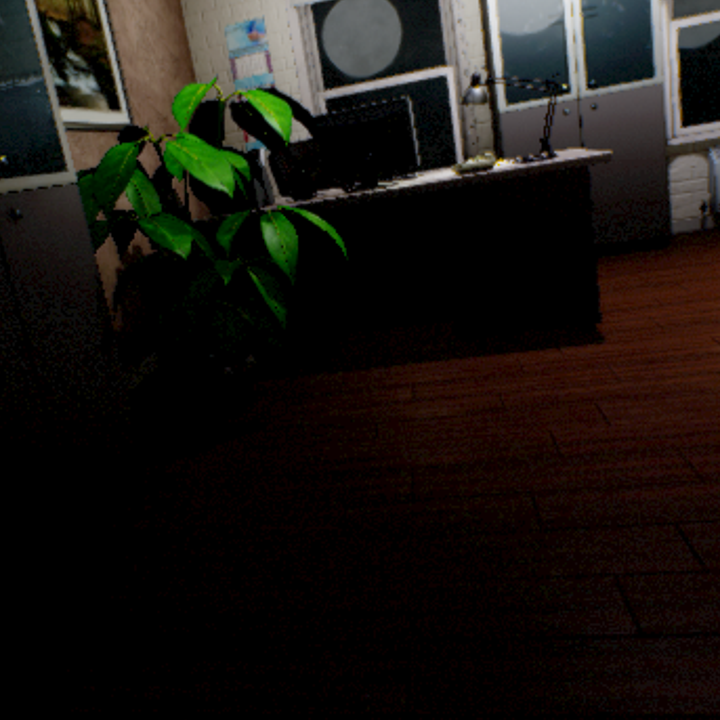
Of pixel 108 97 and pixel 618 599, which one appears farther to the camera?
pixel 108 97

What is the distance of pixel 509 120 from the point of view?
4873 millimetres

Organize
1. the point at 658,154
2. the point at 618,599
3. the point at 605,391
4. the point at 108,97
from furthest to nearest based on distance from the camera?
the point at 658,154, the point at 108,97, the point at 605,391, the point at 618,599

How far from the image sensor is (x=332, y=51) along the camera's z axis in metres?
5.45

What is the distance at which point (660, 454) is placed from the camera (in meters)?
2.27

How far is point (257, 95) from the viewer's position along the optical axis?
2.73 meters

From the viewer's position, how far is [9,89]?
1.94 meters

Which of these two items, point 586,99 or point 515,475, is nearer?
point 515,475

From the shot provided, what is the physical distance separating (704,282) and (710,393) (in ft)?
5.60

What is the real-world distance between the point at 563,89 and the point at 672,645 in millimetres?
4159

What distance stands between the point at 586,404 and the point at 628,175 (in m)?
2.87

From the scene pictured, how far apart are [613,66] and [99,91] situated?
344 centimetres

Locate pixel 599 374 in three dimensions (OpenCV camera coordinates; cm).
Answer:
(99, 5, 298)

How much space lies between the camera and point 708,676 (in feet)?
4.69

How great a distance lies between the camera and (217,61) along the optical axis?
17.6 feet

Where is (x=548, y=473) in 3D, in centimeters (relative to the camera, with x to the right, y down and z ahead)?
(58, 35, 224)

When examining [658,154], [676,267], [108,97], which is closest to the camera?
[108,97]

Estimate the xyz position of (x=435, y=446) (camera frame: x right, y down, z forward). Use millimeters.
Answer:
(261, 303, 2534)

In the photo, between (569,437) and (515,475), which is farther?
(569,437)

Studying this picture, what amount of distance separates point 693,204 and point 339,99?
2.93 m

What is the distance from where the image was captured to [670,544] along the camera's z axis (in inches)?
72.1

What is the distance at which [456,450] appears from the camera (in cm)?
248

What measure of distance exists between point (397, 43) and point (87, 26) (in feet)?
8.87
